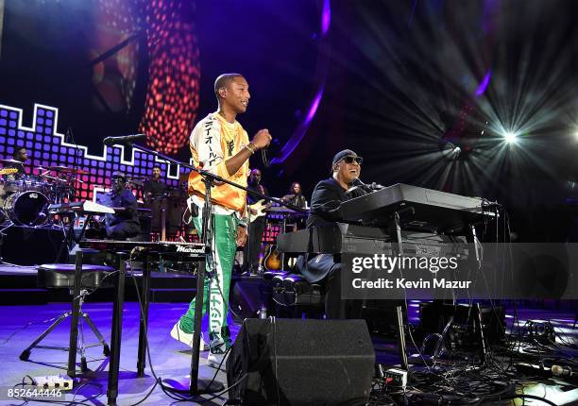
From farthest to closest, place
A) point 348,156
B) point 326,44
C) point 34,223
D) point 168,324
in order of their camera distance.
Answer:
point 326,44 > point 34,223 > point 168,324 > point 348,156

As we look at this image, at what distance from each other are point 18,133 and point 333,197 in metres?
8.59

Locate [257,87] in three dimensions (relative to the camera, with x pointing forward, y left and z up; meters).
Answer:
(12.98, 0.89, 3.25)

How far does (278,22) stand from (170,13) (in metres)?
2.94

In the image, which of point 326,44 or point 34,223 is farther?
point 326,44

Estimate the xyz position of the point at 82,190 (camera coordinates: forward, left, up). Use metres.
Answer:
(10.35, 4.63, 0.29)

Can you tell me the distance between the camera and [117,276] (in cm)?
234

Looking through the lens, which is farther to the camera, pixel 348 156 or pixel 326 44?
pixel 326 44

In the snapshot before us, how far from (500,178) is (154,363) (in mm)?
11300

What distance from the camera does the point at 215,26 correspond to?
12.6m

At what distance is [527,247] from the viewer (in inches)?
287

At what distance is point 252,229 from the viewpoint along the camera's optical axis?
9.36 metres

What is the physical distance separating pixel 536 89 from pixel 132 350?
10110 mm

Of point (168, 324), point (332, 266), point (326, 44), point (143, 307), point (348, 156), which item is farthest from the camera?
point (326, 44)

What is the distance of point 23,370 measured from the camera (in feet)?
9.34

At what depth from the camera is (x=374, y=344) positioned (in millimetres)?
4402

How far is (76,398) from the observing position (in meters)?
2.34

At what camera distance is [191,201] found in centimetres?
340

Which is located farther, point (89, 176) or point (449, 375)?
point (89, 176)

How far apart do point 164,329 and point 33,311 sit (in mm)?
2068

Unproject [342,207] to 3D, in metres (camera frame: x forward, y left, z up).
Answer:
(2.83, -0.33, -0.03)

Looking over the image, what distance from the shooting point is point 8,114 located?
953cm

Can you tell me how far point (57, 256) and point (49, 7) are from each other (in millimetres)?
5921
